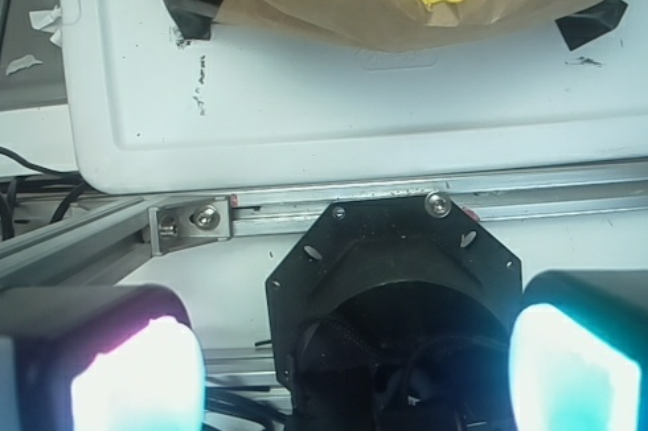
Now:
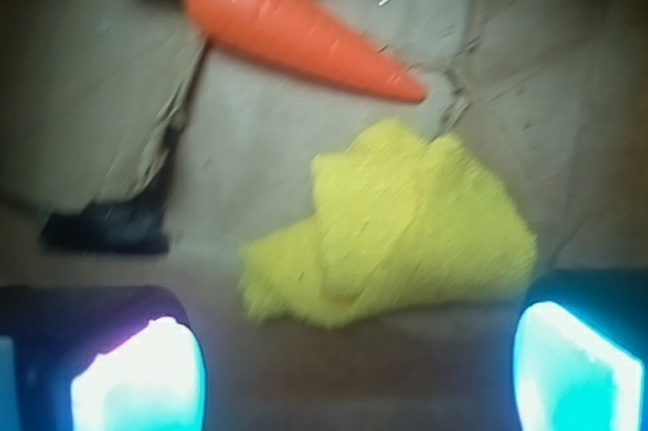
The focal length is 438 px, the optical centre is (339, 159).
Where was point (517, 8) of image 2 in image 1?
out of view
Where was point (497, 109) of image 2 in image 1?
out of view
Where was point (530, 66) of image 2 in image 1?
out of view
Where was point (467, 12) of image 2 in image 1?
out of view
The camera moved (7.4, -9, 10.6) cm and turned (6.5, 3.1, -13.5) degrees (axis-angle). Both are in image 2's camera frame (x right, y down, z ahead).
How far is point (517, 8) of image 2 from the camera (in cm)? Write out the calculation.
Same point in image 1: out of view, so can't triangulate
Depth by eye: about 17.6 cm
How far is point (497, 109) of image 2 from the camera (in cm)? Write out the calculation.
Same point in image 1: out of view, so can't triangulate
Depth by eye: about 18.0 cm
